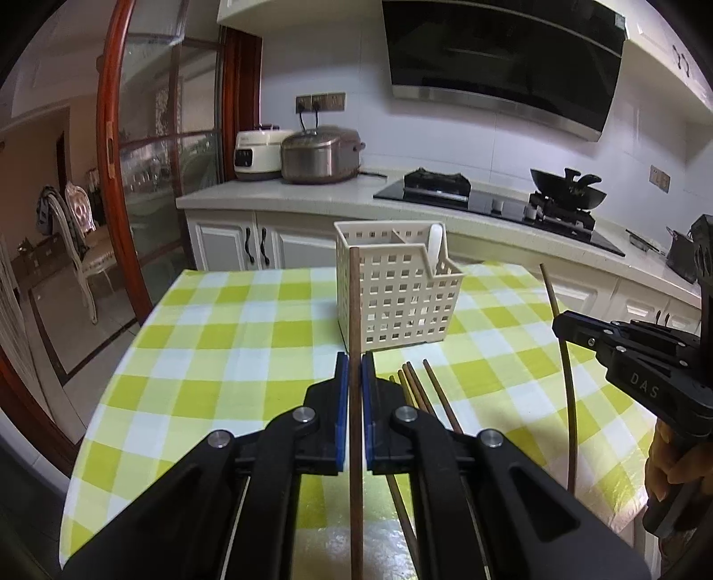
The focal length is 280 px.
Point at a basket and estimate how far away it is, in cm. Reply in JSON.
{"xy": [407, 300], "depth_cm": 31.4}
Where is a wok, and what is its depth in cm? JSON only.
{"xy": [570, 194], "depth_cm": 60.7}
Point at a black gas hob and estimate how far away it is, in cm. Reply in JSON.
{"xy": [454, 194], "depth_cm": 77.9}
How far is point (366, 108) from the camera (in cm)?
102.2
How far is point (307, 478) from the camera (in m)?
0.202
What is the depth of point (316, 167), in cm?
86.3
